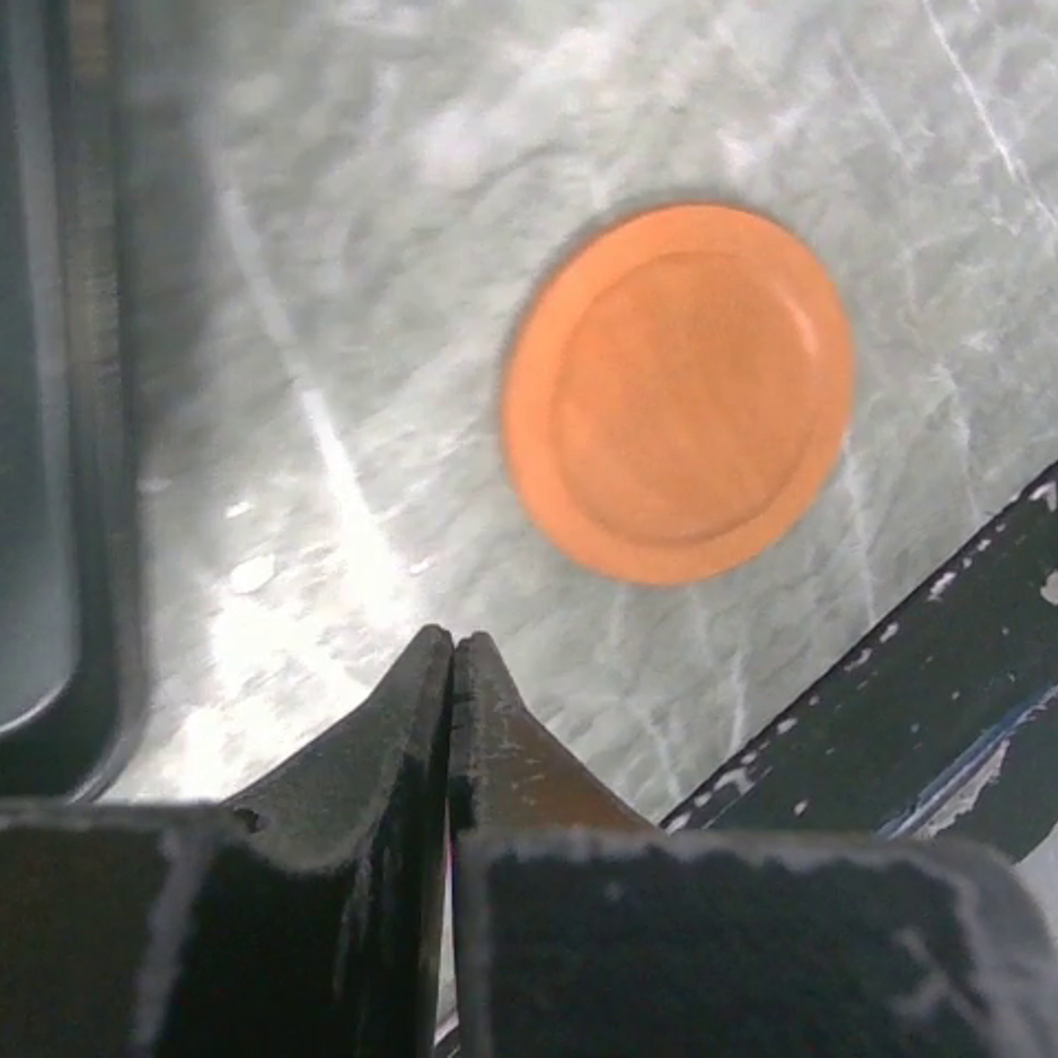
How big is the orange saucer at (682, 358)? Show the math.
True size ≈ 8.9 cm
Edges: (677, 206), (677, 583)
Size in pixels = 583 − 206 = 377 px
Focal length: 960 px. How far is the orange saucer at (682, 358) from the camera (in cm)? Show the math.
Distance from the camera = focal length × true size ÷ size in pixels = 960 × 8.9 ÷ 377 = 22.7 cm
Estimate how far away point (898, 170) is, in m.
0.228
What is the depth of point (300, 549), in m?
0.214
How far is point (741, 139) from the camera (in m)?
0.214
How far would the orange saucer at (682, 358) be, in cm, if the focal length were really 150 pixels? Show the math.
Distance from the camera = focal length × true size ÷ size in pixels = 150 × 8.9 ÷ 377 = 3.5 cm
